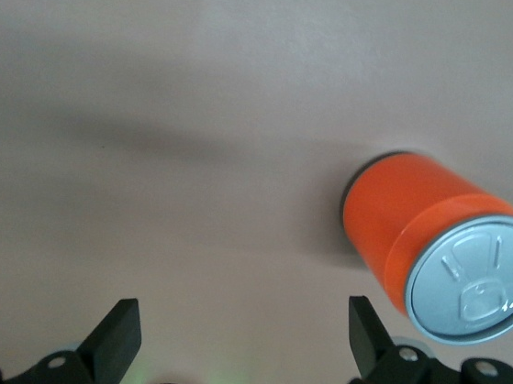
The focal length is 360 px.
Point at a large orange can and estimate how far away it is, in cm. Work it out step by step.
Location: (454, 256)
Endpoints: (389, 297), (491, 195)
Apparent span = √((491 - 389)² + (297 - 195)²) = 144 px
Physical span ≈ 15.8 cm
Distance from the camera = focal length · physical span / apparent span = 360 · 15.8 / 144 = 39.5 cm
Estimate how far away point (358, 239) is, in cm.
49.4
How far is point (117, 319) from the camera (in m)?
0.132
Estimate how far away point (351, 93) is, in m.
0.500
